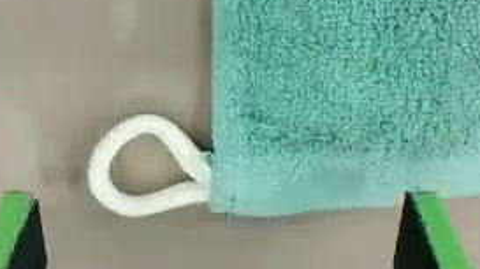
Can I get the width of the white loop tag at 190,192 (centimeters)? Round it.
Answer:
3cm
